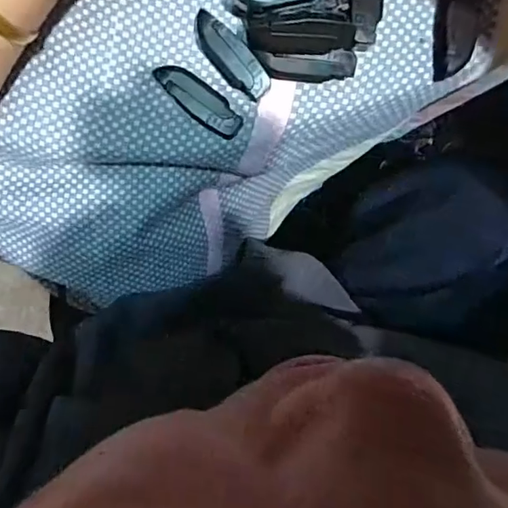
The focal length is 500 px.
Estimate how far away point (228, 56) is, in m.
0.271
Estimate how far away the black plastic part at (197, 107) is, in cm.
28.2
